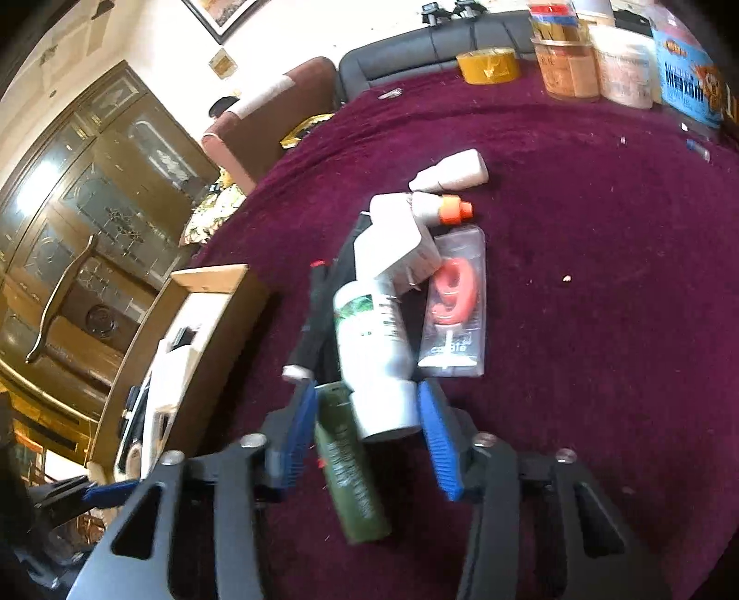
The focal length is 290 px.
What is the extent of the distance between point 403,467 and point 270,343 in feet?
0.448

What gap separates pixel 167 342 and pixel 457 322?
269 millimetres

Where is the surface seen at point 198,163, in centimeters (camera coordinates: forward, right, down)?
(249.5, -194.1, -168.1)

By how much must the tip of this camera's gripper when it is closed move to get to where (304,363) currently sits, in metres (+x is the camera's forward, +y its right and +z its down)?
(0.013, -0.034, -0.009)

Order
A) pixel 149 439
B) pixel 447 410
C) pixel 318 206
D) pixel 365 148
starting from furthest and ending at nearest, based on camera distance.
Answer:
pixel 365 148
pixel 318 206
pixel 149 439
pixel 447 410

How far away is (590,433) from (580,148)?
233 millimetres

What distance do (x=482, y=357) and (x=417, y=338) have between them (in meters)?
0.038

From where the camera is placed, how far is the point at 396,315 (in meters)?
0.139

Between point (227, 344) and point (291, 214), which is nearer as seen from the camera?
point (227, 344)

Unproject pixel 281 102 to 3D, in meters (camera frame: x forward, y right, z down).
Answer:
(1.150, -0.458, -1.094)

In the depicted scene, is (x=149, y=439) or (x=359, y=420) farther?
(x=149, y=439)

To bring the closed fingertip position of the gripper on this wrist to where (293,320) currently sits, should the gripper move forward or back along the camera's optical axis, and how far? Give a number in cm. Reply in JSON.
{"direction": "forward", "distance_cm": 8.1}

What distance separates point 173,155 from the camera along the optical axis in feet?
7.292

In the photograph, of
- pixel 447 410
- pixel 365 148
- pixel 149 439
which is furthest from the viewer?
pixel 365 148

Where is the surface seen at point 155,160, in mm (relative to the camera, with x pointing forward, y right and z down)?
(2083, -2278, -1603)

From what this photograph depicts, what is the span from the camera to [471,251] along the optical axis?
15.3 cm

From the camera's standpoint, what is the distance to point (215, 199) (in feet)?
6.155

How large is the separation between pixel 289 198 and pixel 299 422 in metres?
0.330

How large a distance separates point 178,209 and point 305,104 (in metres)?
2.123

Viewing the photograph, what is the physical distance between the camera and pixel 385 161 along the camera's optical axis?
0.284 m

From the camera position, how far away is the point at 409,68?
1019mm

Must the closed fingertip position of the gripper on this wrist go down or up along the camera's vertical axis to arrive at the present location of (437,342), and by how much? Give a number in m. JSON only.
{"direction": "up", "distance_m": 0.020}

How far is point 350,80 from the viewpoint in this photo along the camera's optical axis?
1189 millimetres

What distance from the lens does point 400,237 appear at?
15.5 cm

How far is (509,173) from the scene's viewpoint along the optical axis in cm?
19.1

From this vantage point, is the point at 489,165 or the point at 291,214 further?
the point at 291,214

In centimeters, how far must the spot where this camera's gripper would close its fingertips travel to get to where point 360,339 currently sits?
2.4
